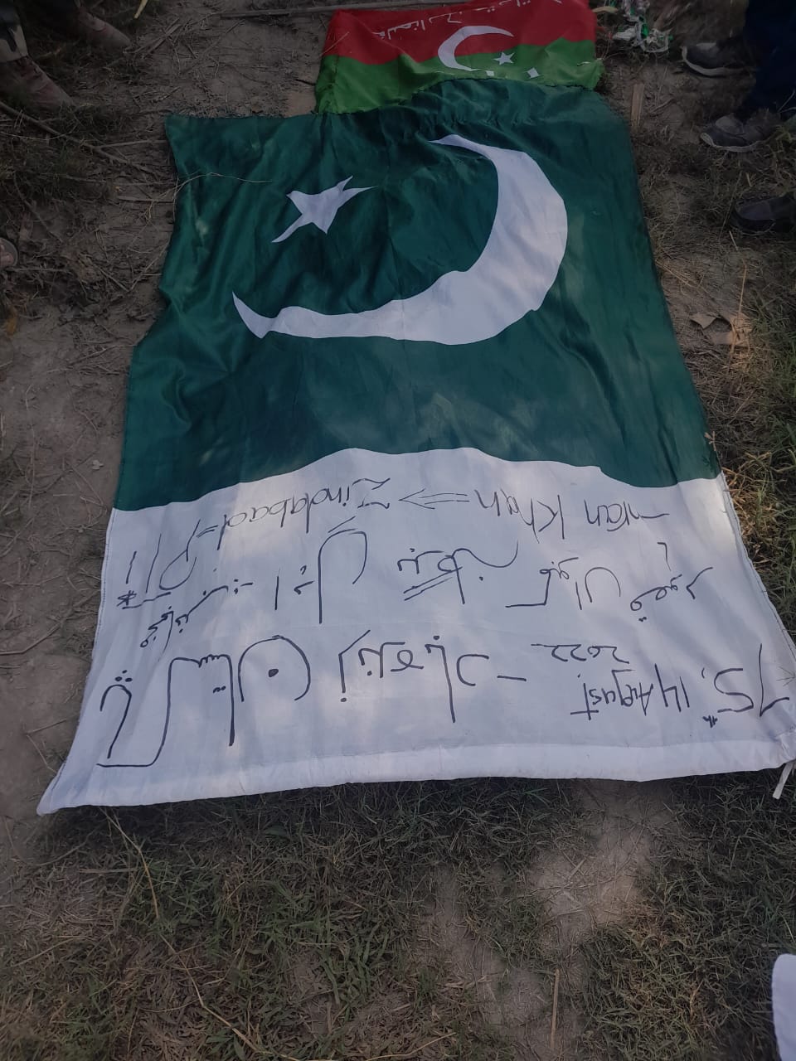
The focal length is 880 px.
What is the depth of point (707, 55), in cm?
225.9
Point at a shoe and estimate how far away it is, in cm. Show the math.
Pixel: (741, 131)
Endpoints: (701, 139), (779, 122)
Size in the image = √((779 - 701)² + (139 - 122)²) = 80 px
Real size ≈ 19.0 cm
Depth = focal length · real size / size in the image = 880 · 19.0 / 80 = 209.0 cm
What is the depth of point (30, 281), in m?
1.89
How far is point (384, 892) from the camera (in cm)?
129.7
